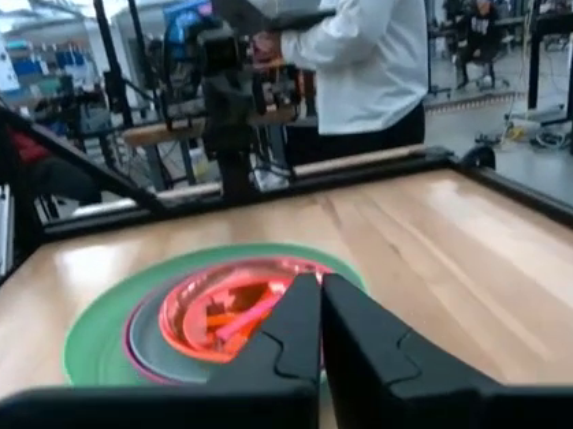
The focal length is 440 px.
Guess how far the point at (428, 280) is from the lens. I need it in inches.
17.6 in

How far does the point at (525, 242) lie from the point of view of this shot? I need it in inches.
19.3 in

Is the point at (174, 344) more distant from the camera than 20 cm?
yes

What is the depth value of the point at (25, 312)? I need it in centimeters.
51.4 cm

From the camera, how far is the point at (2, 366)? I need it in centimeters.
40.8 cm

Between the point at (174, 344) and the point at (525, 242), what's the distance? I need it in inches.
15.3 in

